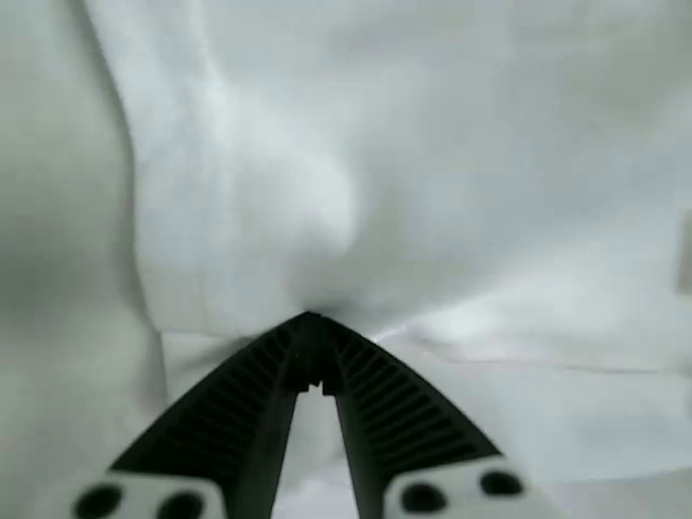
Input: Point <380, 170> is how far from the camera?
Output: approximately 13.0 cm
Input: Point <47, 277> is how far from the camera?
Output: approximately 11.8 cm
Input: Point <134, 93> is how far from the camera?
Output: approximately 11.2 cm
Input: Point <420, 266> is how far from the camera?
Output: approximately 14.2 cm
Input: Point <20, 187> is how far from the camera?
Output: approximately 10.9 cm
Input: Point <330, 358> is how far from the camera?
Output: approximately 13.0 cm
